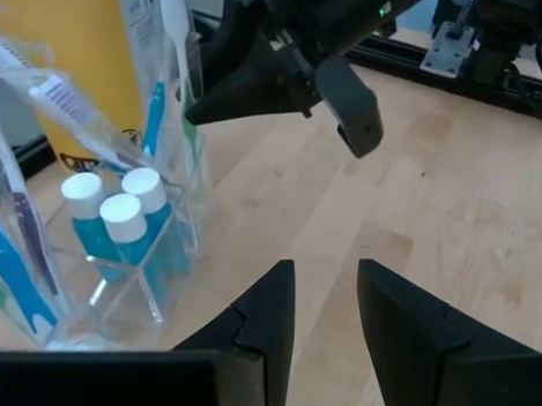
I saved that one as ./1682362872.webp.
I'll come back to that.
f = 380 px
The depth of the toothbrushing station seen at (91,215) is 0.23 m.
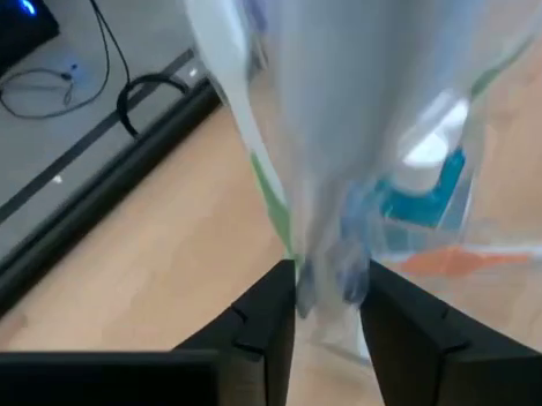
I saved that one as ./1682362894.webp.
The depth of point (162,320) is 0.23 m.
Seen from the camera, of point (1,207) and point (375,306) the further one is point (1,207).
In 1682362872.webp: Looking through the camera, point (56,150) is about 0.32 m away.
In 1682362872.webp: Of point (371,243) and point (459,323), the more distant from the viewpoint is point (371,243).
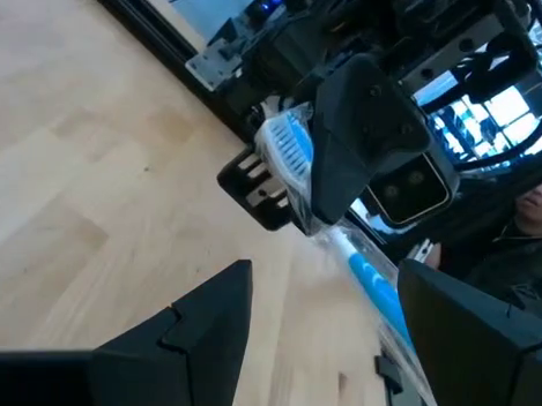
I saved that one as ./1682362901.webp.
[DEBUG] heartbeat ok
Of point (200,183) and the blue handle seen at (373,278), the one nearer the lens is the blue handle seen at (373,278).
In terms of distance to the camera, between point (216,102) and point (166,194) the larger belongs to point (216,102).
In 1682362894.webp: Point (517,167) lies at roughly 0.24 m from the camera.
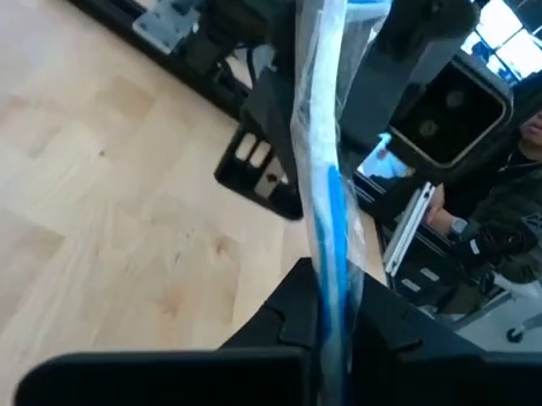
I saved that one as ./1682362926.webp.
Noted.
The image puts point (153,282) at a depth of 0.28 m.
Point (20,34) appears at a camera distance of 0.35 m.
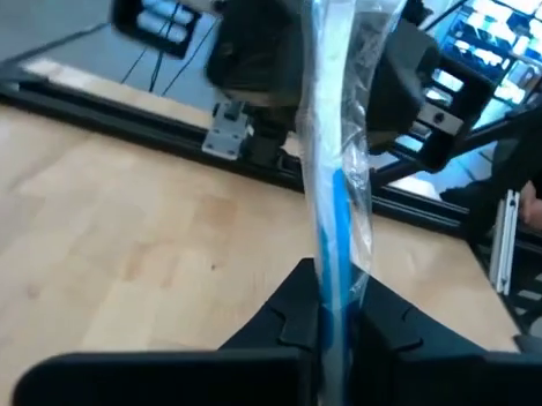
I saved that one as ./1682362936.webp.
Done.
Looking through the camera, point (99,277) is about 0.33 m away.
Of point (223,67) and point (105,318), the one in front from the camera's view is point (223,67).
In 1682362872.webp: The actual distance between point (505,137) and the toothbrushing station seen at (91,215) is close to 0.45 m.
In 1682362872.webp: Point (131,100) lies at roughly 0.29 m from the camera.
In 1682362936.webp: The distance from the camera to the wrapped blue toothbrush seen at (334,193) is 0.09 m.
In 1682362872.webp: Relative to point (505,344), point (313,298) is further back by 0.23 m.
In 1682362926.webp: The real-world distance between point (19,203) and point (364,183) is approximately 0.49 m.
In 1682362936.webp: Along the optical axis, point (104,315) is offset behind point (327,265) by 0.22 m.
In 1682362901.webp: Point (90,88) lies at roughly 0.37 m from the camera.
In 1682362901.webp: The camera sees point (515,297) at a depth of 0.69 m.
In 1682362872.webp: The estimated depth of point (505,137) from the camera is 0.44 m.
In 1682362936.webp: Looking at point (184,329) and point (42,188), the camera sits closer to point (184,329).
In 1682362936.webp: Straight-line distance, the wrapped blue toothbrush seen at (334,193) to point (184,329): 0.27 m.
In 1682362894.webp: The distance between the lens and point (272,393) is 0.06 m.
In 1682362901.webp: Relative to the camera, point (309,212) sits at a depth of 0.15 m.
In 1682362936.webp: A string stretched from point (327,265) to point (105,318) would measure 0.27 m.
